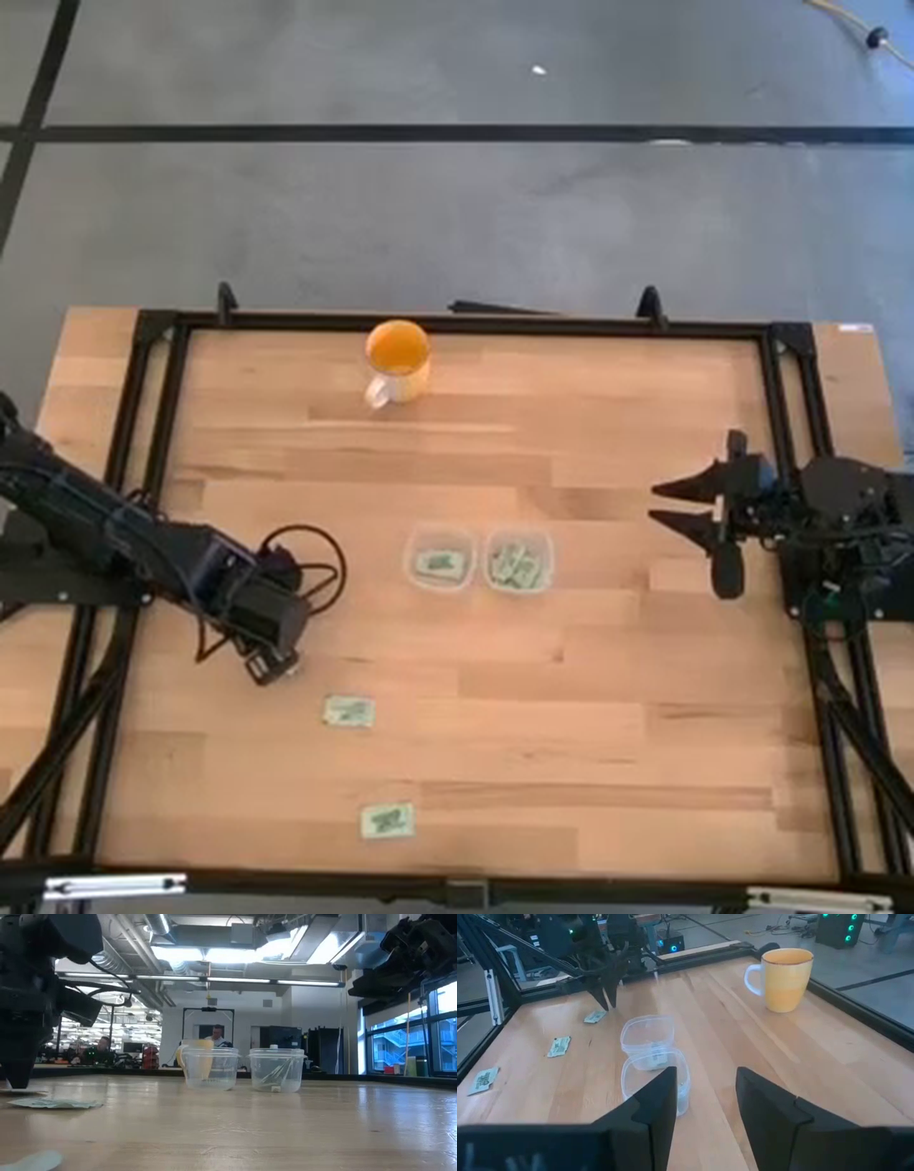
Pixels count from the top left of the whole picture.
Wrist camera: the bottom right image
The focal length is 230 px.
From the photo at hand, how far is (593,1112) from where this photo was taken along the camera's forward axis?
0.322 m

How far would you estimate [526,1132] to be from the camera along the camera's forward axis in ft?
0.109

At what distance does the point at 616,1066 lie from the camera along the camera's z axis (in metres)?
0.400

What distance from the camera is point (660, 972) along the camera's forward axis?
0.733 m

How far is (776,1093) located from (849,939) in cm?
435.6

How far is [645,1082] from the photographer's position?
0.358m

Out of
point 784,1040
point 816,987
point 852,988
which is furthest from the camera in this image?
point 852,988

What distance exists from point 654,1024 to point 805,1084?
0.255 meters

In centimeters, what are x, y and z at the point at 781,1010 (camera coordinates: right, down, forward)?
(19.4, -6.3, 46.1)

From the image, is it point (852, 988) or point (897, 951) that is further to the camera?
point (897, 951)

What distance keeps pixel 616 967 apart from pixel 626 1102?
458mm

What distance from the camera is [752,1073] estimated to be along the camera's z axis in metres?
0.095

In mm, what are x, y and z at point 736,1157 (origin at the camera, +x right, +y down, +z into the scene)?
(55, 125, 247)

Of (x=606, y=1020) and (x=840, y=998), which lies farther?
(x=606, y=1020)

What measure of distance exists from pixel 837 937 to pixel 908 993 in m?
1.591

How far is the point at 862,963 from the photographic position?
115.28 inches

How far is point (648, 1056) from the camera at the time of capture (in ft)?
1.088
